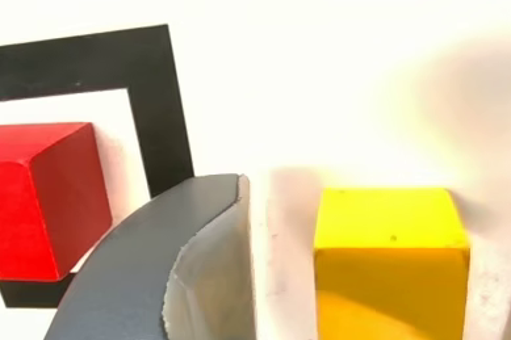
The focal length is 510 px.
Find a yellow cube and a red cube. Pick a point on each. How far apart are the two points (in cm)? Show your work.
Yellow cube: pixel (392, 247), depth ≈ 13.0 cm
Red cube: pixel (15, 193), depth ≈ 14.8 cm
Difference in the image plane ≈ 10.5 cm
Depth difference = 14.8 - 13.0 = 1.8 cm
Distance = √(difference in the image plane² + depth difference²) = √(10.5² + 1.8²) = 10.7 cm
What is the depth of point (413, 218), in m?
0.144
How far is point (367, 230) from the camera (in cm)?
14.0
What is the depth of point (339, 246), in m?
0.133
